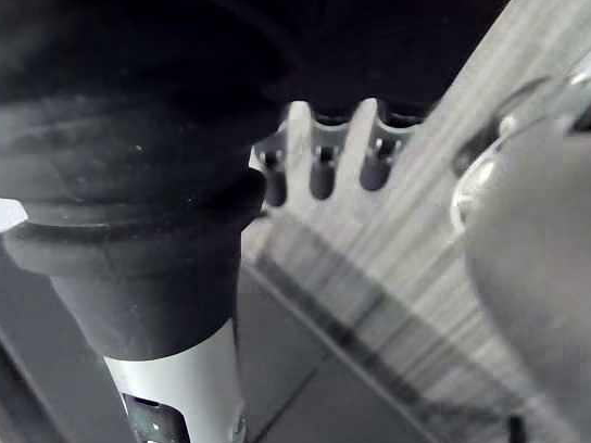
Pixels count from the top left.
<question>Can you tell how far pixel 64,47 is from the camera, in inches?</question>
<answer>Roughly 1.5 in.</answer>
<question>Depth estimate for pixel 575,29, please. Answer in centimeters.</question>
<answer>Looks like 42.7 cm.</answer>
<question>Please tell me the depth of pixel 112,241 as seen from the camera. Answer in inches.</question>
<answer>2.0 in or so.</answer>
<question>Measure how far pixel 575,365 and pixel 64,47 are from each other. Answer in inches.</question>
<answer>Estimated: 7.5 in.</answer>
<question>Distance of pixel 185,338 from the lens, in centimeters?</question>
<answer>About 6.3 cm.</answer>
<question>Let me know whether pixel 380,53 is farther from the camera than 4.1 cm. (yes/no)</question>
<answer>Yes</answer>
